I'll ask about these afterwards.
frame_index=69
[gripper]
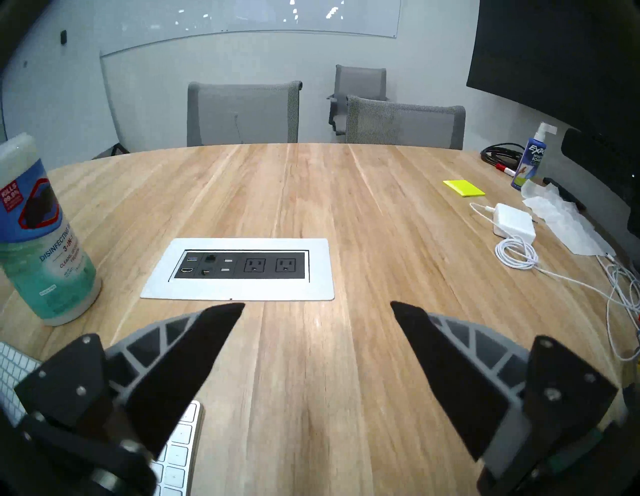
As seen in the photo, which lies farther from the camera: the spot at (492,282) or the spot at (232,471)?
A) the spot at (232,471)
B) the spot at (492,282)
B) the spot at (492,282)
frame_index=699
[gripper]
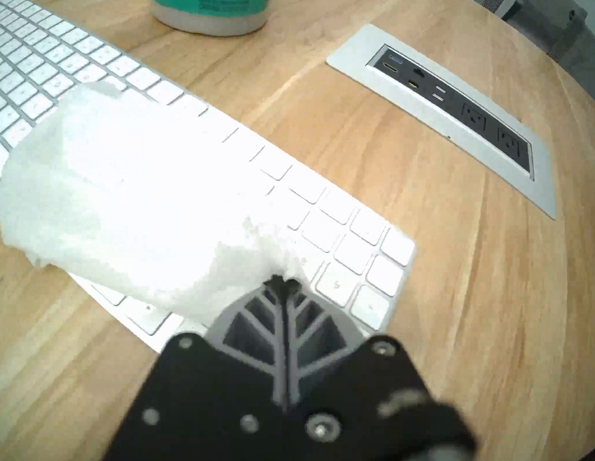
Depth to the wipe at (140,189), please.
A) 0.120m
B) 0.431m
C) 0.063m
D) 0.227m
A) 0.120m
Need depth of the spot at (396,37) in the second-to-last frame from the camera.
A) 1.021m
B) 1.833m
B) 1.833m
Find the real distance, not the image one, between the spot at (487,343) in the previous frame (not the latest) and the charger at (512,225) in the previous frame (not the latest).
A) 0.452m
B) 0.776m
A) 0.452m
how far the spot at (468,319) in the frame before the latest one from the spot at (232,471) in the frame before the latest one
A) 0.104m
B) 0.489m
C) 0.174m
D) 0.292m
D) 0.292m
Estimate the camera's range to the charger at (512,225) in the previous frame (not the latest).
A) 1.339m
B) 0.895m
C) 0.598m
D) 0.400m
D) 0.400m
